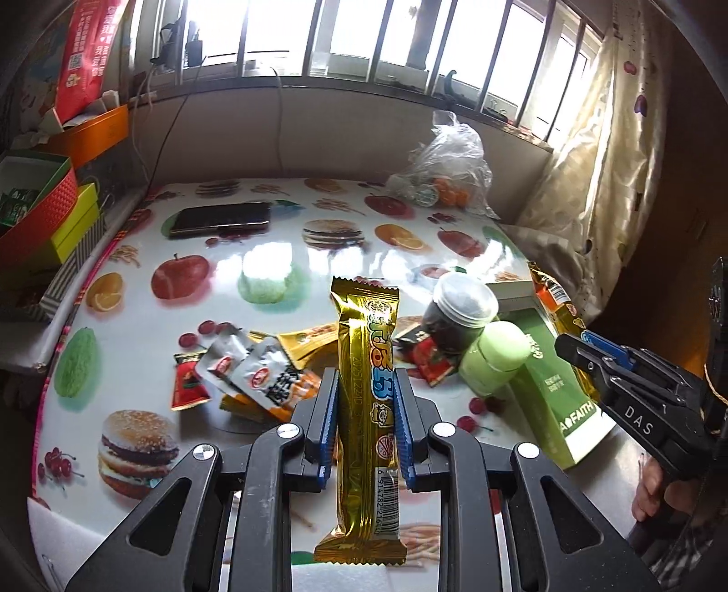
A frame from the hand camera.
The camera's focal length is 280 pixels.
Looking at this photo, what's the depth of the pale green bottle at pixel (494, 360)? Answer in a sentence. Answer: The pale green bottle at pixel (494, 360) sits about 0.228 m away.
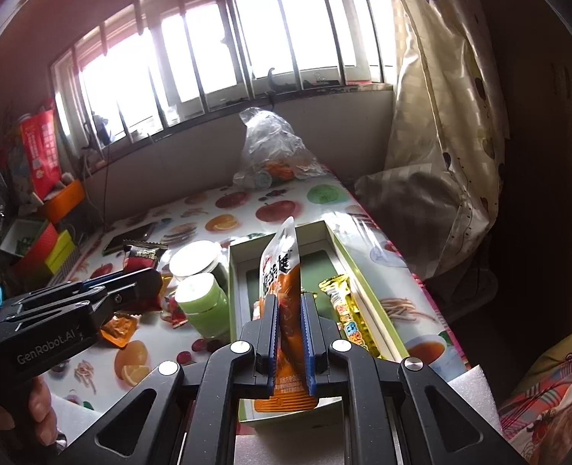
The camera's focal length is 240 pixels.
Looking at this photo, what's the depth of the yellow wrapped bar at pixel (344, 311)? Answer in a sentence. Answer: The yellow wrapped bar at pixel (344, 311) sits about 0.221 m away.
